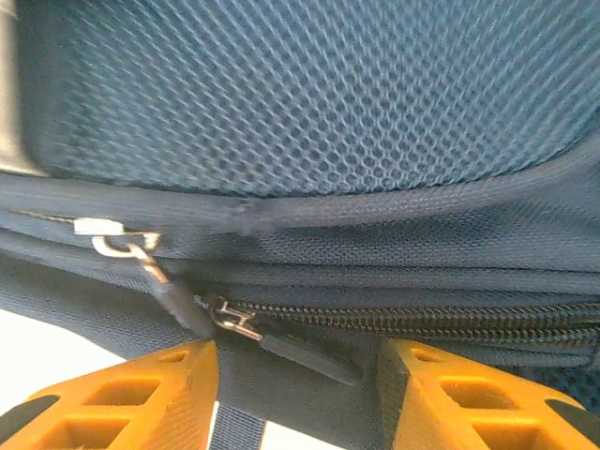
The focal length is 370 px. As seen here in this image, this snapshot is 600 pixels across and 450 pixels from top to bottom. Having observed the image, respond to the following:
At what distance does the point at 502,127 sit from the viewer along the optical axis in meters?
0.080

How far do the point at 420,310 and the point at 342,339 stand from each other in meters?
0.022

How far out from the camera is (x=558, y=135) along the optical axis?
0.254 feet

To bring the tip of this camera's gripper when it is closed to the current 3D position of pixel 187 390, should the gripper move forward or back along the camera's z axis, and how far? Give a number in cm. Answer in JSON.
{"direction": "back", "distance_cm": 2.3}

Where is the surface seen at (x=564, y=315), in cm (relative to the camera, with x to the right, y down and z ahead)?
(6.9, 2.4, 9.6)

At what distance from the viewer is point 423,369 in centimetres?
7.4

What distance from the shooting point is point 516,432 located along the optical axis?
6.0 cm

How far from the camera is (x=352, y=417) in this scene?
103 millimetres

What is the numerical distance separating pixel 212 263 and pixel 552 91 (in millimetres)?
87

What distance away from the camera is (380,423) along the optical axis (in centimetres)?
10.3

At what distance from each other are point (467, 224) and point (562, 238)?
0.079ft

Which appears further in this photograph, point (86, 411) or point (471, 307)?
point (471, 307)

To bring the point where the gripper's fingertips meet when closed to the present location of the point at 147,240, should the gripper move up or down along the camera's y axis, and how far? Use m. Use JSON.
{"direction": "up", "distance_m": 0.032}

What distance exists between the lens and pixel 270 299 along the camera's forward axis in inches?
3.82

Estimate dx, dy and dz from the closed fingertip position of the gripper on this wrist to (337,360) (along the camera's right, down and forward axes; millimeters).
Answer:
(9, 1, 3)

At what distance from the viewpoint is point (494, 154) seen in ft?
0.262

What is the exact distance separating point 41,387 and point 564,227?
0.794 ft

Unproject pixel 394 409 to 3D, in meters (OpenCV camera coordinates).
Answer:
(0.021, 0.042, 0.082)

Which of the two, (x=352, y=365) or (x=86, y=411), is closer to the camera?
(x=86, y=411)

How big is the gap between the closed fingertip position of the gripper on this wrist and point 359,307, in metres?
0.020

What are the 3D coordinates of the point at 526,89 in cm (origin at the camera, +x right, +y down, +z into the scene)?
(4.7, -2.8, 7.6)

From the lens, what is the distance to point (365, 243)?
0.299 feet

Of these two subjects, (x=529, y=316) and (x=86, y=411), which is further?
(x=529, y=316)

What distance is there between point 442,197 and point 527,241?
0.090ft
